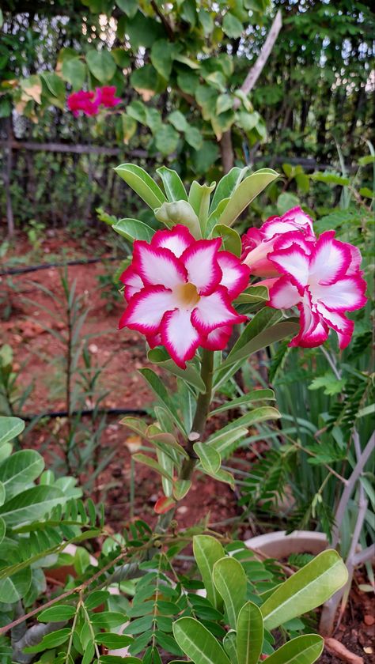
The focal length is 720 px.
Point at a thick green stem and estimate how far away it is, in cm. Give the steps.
Location: (200, 413)
Endpoints: (186, 478), (211, 352)
Size in the image = sqrt((211 - 186)**2 + (478 - 352)**2) = 128 px
True size ~ 12.9 cm
Distance = focal length * true size / size in the image = 720 * 12.9 / 128 = 72.6 cm
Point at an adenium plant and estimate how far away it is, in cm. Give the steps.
Location: (217, 301)
Endpoints: (170, 514), (258, 171)
Size in the image = sqrt((258 - 170)**2 + (514 - 171)**2) = 354 px
True size ~ 31.3 cm
Distance = focal length * true size / size in the image = 720 * 31.3 / 354 = 63.7 cm
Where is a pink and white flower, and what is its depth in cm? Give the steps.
Location: (182, 292)
Endpoints: (163, 231), (202, 346)
Size in the image = sqrt((202 - 163)**2 + (346 - 231)**2) = 121 px
True size ~ 10.2 cm
Distance = focal length * true size / size in the image = 720 * 10.2 / 121 = 60.7 cm
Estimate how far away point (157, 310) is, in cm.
61.1
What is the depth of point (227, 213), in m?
0.64
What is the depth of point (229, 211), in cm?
64.0
